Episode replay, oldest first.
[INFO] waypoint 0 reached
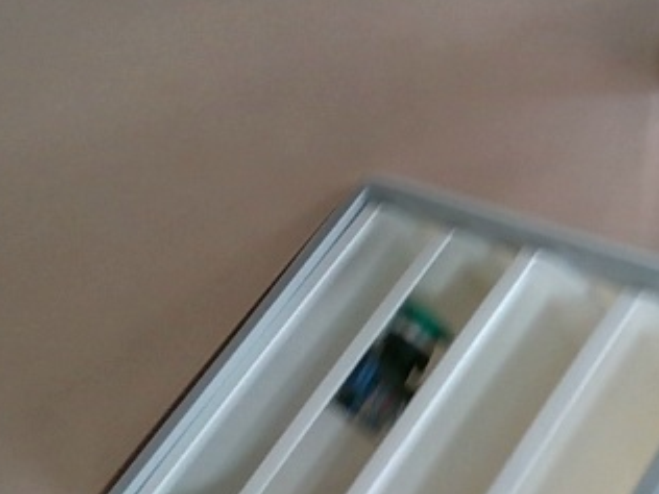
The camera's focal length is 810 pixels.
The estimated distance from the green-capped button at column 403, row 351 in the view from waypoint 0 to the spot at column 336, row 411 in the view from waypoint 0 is 53 mm.
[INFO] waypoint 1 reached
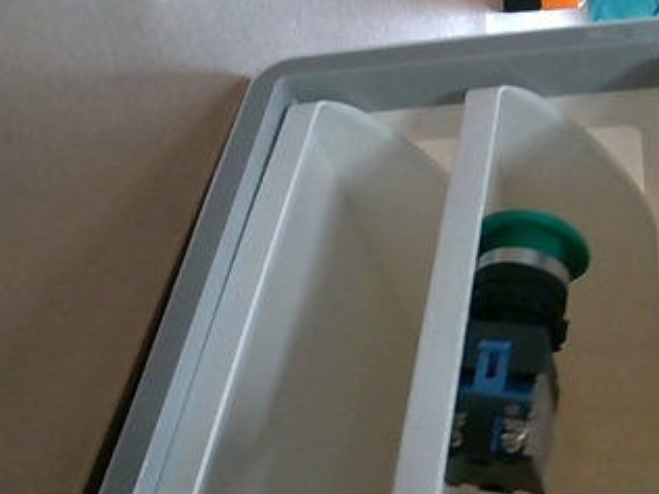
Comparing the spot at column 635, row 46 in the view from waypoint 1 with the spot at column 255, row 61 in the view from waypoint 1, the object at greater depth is the spot at column 255, row 61 in the view from waypoint 1.
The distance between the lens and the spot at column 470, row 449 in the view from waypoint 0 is 417 mm.
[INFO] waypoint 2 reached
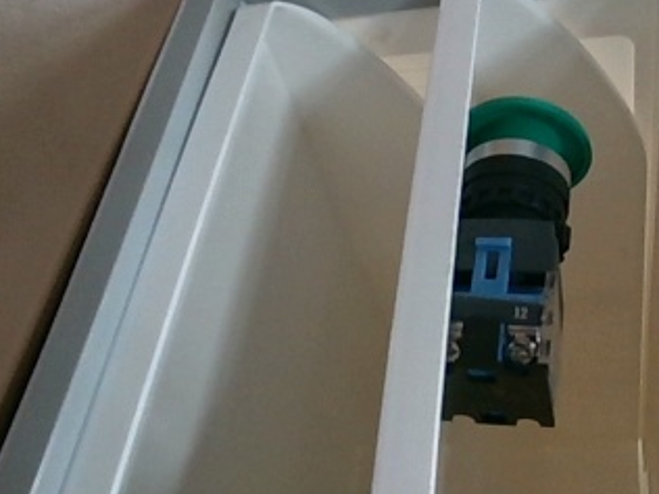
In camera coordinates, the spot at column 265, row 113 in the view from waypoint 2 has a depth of 260 mm.
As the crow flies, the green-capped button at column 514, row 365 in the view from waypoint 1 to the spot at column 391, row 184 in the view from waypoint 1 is 121 mm.
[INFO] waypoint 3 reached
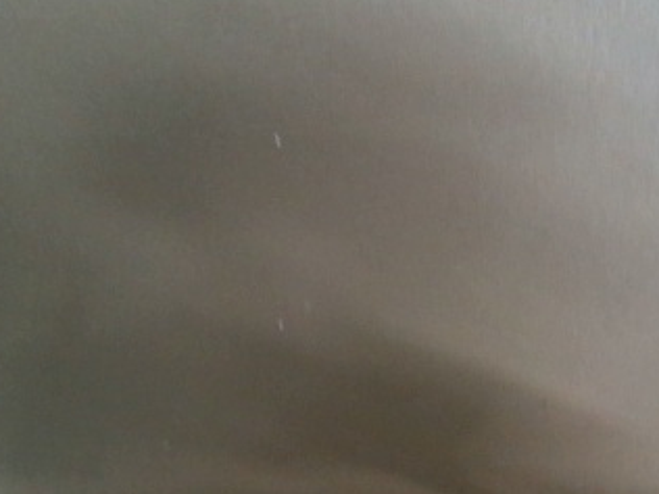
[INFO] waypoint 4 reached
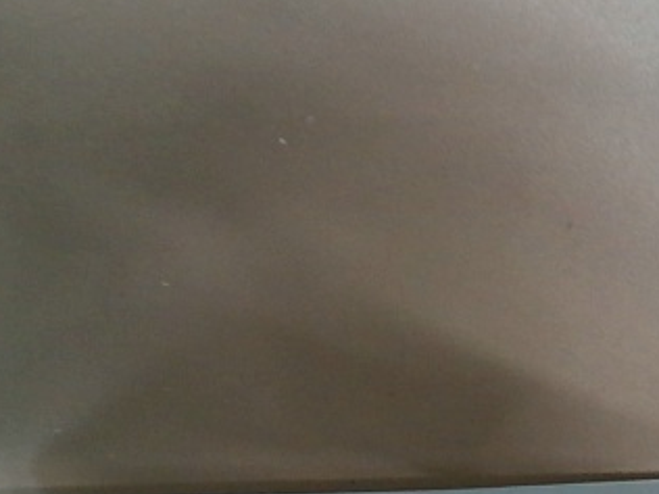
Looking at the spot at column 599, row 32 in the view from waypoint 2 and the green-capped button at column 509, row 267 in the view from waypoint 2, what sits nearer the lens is the green-capped button at column 509, row 267 in the view from waypoint 2.
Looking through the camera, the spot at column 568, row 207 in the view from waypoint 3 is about 183 mm away.
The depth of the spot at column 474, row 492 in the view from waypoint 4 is 208 mm.
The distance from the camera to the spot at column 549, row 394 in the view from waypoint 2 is 174 mm.
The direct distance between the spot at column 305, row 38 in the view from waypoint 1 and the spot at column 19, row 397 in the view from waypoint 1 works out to 203 mm.
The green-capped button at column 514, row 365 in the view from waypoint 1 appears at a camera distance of 203 mm.
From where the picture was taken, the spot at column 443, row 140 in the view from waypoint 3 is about 185 mm away.
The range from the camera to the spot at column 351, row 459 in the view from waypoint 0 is 447 mm.
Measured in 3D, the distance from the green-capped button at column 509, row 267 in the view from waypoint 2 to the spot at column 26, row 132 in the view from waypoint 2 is 113 mm.
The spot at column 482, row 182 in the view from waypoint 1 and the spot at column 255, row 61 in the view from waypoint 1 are 107 mm apart.
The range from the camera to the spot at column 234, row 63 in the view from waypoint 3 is 190 mm.
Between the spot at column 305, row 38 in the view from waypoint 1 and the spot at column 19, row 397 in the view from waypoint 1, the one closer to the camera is the spot at column 19, row 397 in the view from waypoint 1.
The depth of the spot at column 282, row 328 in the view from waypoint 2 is 267 mm.
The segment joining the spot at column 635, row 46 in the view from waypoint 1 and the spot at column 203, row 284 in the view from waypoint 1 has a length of 155 mm.
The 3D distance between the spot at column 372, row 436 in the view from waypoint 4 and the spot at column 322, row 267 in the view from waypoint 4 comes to 50 mm.
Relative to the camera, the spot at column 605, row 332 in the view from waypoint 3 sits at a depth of 189 mm.
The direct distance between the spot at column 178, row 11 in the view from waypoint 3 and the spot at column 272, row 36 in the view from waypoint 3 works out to 21 mm.
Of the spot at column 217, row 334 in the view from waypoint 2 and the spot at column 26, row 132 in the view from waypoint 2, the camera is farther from the spot at column 217, row 334 in the view from waypoint 2.
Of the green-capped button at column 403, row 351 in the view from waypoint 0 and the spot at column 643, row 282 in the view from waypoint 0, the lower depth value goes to the spot at column 643, row 282 in the view from waypoint 0.
